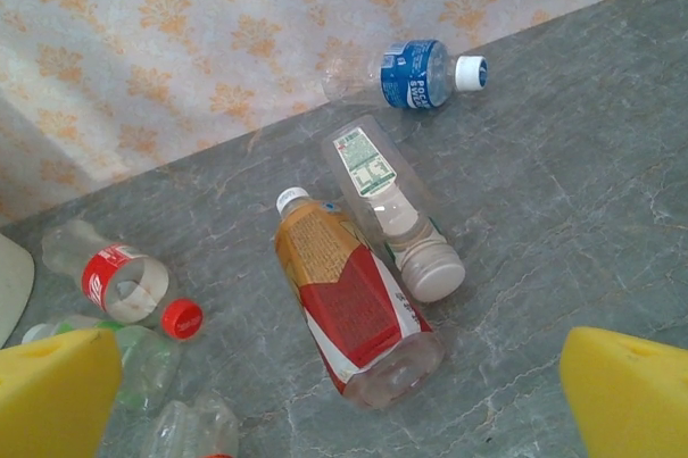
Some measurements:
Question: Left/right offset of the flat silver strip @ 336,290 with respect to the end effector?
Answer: Flat silver strip not visible.

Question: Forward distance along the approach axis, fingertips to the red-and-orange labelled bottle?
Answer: Approx. 147 mm.

